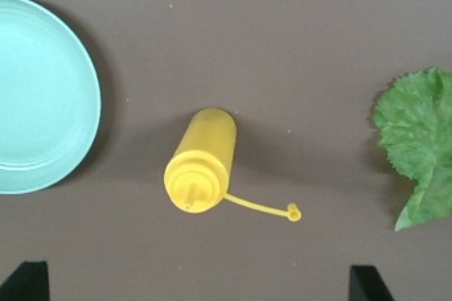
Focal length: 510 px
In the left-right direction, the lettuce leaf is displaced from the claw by 8.2 inches right.
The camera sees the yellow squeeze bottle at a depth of 14.2 inches.
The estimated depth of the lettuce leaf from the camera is 19.2 inches.
